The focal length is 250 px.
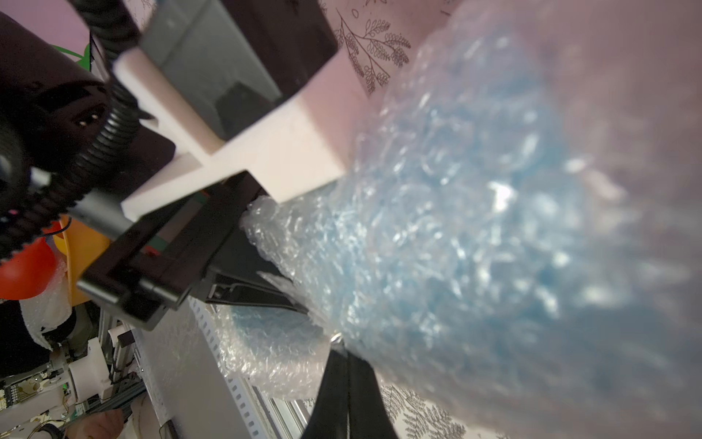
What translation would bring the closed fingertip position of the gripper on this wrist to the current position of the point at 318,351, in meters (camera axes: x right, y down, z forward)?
(-0.017, 0.024, 0.049)

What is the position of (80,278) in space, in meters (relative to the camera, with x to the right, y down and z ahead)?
(-0.085, 0.019, 0.078)

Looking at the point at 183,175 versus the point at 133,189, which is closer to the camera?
the point at 183,175

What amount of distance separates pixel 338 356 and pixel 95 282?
82 mm

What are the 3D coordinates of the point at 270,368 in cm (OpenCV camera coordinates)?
(-4.3, 8.1, 13.9)

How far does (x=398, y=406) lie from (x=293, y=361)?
0.092 metres

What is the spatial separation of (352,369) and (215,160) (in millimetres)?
70

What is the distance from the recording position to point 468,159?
0.042 metres

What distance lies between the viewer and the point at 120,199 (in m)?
0.098

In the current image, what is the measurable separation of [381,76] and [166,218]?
0.434ft

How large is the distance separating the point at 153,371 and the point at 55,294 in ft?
0.952

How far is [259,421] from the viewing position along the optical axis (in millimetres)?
294

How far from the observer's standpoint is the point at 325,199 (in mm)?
64

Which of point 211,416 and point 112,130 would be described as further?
point 211,416

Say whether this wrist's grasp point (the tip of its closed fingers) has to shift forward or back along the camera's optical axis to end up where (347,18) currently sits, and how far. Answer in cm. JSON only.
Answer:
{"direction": "forward", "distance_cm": 6.1}

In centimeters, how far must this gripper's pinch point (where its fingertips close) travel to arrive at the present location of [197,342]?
37.6

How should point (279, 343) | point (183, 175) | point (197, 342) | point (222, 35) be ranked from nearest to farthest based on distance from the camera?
point (222, 35) < point (183, 175) < point (279, 343) < point (197, 342)

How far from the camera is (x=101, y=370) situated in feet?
2.443

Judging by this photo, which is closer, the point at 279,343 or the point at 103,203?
the point at 103,203

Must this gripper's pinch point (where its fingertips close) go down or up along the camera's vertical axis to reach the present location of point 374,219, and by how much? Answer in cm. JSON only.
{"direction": "up", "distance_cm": 5.0}

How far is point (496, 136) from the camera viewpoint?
0.132ft

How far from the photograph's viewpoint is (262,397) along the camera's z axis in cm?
28.7

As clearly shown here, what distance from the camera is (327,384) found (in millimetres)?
71

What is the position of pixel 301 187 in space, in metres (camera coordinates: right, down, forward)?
(-0.012, -0.007, 0.064)

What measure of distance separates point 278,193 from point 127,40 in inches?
2.07

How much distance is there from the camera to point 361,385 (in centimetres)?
7.1

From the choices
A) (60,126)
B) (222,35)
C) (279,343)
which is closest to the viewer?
(222,35)
